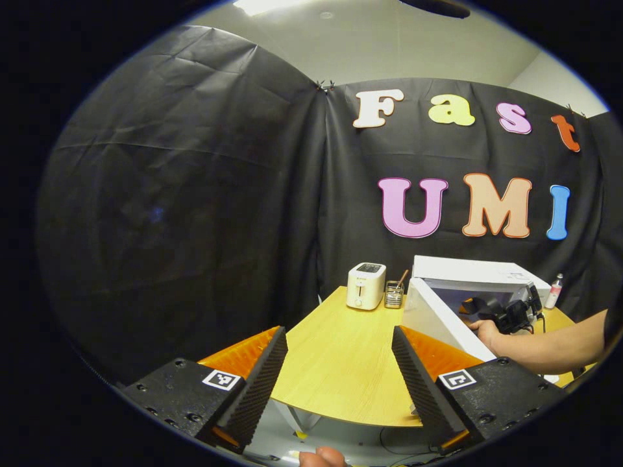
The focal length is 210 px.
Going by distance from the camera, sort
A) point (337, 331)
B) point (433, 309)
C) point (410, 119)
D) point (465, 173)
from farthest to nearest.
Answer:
point (410, 119) → point (465, 173) → point (337, 331) → point (433, 309)

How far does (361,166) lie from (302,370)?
907 millimetres

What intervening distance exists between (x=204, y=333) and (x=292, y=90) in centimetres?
111.7

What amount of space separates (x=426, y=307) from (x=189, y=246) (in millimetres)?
555

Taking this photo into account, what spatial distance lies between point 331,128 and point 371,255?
751 millimetres

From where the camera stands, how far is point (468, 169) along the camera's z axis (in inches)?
25.39

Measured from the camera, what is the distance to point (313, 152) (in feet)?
2.913

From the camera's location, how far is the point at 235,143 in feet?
1.847

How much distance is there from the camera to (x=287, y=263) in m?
0.830

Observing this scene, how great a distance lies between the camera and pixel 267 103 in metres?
0.638

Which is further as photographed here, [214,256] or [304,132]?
[304,132]

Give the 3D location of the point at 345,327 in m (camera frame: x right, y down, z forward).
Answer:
(0.093, 0.315, 0.549)

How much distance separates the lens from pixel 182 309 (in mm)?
439

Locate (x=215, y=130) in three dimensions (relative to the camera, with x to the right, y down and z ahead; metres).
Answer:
(-0.293, -0.340, 0.493)

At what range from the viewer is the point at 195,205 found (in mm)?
481

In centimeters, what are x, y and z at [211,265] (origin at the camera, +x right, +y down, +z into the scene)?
(-27.9, 9.8, 52.2)

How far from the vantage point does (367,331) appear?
518 mm

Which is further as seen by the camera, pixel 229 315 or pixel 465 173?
pixel 465 173

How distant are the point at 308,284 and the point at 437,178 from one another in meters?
0.788

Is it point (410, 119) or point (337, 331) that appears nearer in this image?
point (337, 331)

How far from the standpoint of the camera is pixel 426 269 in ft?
1.505

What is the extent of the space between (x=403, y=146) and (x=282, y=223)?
2.134ft

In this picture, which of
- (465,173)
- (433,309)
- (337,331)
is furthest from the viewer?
(465,173)
